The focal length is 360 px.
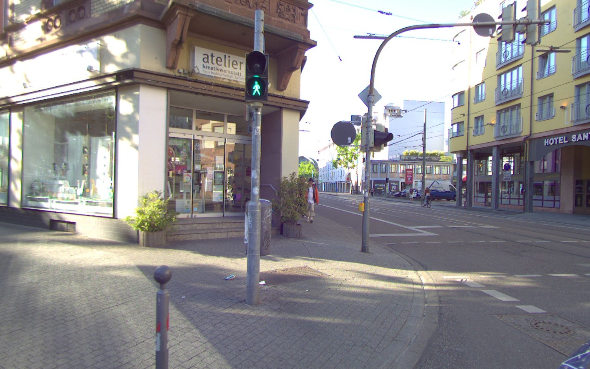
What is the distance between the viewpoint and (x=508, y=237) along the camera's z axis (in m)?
11.1

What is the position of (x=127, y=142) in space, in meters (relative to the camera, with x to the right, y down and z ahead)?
(-3.55, -0.84, 7.44)

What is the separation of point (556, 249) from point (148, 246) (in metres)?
9.57

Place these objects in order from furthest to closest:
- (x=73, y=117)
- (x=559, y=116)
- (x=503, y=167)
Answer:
(x=503, y=167)
(x=559, y=116)
(x=73, y=117)

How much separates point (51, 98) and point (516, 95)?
1127 inches

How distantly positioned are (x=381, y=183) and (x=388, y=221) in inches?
2092

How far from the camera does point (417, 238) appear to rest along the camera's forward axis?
10.9 m

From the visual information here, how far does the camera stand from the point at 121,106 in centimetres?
754

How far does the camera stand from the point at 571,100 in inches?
864

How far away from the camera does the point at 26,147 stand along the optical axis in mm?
9673

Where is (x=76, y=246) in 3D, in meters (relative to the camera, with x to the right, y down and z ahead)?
(-4.30, 1.17, 6.91)

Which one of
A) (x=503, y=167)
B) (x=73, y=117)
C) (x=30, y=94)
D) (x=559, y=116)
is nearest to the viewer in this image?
(x=30, y=94)

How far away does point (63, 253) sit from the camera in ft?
20.5

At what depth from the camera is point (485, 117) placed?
1179 inches

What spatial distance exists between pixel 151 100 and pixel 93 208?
280cm

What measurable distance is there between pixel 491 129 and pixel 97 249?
30.4m

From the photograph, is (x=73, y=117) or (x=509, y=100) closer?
(x=73, y=117)

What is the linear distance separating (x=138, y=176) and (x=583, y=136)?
24479 mm

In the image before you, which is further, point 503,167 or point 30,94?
point 503,167

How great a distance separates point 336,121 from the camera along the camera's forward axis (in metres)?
8.44

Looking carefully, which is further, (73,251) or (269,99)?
(73,251)

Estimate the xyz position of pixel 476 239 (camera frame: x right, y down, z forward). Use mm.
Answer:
(5440, 1588, 10850)

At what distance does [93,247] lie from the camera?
6.73m
